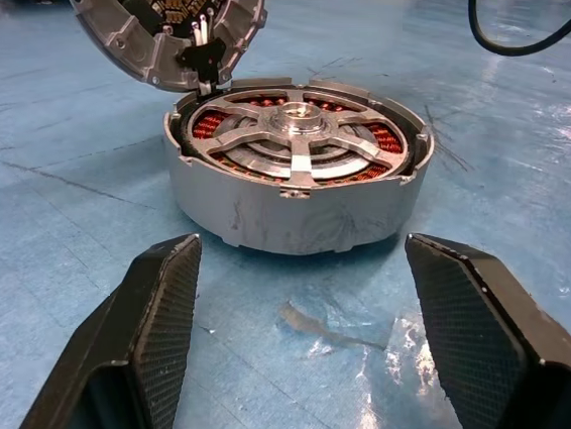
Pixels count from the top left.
Question: the depth at the shiny silver spoked rotor at column 296, row 142?
a: 9 cm
b: 14 cm
c: 22 cm
d: 5 cm
Answer: b

Question: the depth at pixel column 10, row 188?
a: 15 cm
b: 34 cm
c: 23 cm
d: 10 cm
Answer: a

Question: the depth at pixel column 505, row 208?
a: 5 cm
b: 9 cm
c: 17 cm
Answer: c

